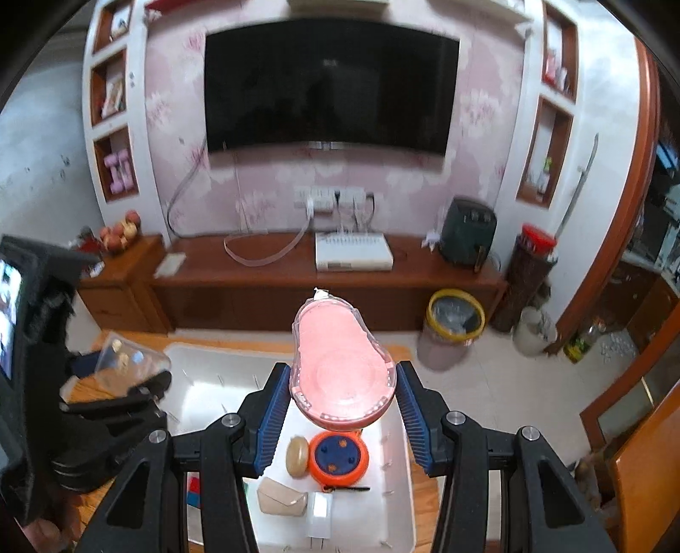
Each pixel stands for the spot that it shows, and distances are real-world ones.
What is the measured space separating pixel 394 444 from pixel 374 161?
1126 mm

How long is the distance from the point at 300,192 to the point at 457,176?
30.25 inches

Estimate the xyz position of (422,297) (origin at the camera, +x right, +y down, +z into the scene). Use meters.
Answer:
(0.336, -0.016, 1.109)

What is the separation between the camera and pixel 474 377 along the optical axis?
1.12 m

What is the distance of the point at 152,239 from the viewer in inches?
40.30

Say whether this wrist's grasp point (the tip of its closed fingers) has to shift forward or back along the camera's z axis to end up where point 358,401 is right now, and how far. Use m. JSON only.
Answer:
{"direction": "back", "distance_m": 0.028}

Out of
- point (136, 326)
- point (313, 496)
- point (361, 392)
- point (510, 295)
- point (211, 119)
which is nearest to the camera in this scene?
point (361, 392)

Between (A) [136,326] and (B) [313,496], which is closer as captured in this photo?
(B) [313,496]

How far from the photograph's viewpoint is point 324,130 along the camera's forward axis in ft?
2.99

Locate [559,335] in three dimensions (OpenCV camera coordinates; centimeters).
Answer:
(121.3, 19.5, 110.7)

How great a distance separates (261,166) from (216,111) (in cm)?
34.7

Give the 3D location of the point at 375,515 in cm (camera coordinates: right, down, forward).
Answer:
(3.7, 25.6, 23.7)

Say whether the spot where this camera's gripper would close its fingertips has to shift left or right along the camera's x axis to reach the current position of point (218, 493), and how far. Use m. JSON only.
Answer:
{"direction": "left", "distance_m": 0.033}

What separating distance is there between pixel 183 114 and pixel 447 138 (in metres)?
1.20

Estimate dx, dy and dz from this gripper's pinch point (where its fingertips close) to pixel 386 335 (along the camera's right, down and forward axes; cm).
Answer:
(20.5, 13.0, 113.8)

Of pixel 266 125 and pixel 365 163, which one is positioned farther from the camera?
pixel 365 163

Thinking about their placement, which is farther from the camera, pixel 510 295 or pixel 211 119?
pixel 510 295

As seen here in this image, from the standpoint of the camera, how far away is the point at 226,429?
0.233 ft

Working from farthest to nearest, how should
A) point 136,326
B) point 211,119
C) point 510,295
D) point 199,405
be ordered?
point 510,295
point 136,326
point 211,119
point 199,405

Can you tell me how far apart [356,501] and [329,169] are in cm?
118.0

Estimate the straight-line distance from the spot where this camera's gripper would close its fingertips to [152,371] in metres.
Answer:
0.15

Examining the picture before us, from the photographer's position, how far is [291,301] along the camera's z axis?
1095 mm

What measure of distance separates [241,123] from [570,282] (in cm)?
177.2

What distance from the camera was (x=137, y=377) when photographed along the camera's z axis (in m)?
0.15

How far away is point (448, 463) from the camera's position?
6.4cm

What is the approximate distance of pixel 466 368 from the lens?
3.792 ft

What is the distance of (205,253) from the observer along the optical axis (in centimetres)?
112.3
